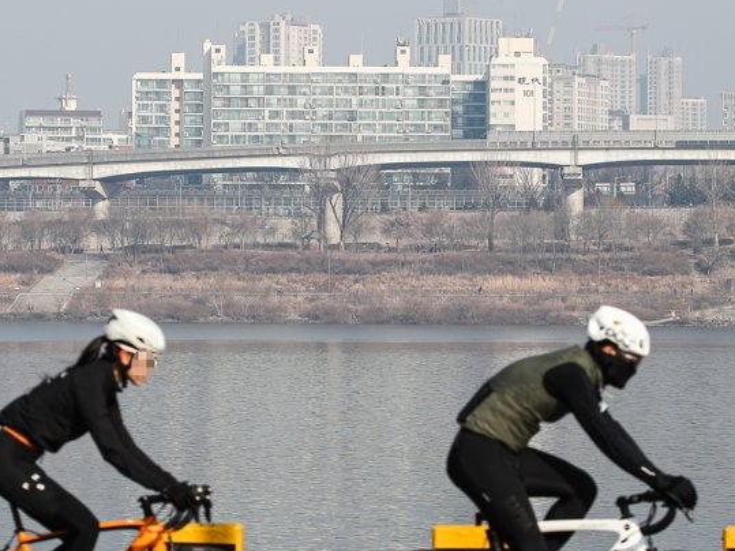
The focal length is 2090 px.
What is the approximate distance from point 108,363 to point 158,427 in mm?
53074

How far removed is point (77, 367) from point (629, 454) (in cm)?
302

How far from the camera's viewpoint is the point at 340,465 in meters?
53.4

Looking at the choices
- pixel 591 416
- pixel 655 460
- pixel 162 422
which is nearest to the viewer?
pixel 591 416

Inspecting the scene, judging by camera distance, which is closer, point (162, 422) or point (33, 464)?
point (33, 464)

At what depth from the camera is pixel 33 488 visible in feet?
37.6

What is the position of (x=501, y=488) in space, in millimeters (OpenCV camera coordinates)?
(713, 1140, 11166)

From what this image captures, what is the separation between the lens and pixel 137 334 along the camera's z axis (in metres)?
11.3

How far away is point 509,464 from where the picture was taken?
1125 centimetres

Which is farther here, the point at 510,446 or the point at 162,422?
the point at 162,422

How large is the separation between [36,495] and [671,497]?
11.4 ft

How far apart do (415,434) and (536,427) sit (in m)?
52.5

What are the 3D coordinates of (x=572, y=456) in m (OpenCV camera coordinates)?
(5.52, 4.88, 56.53)

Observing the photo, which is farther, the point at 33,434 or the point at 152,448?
the point at 152,448

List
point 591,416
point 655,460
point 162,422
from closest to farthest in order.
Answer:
point 591,416 → point 655,460 → point 162,422

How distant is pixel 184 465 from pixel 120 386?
135ft

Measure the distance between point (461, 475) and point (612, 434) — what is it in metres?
0.93

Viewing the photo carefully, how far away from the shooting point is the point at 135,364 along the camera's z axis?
445 inches

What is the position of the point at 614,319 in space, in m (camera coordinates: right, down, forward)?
(1.31, 0.24, 11.18)

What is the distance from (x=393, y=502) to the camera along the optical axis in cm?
4538

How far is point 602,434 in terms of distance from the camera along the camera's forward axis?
10.9m

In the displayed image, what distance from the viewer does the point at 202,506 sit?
36.6 feet

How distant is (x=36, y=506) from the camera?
11.5m
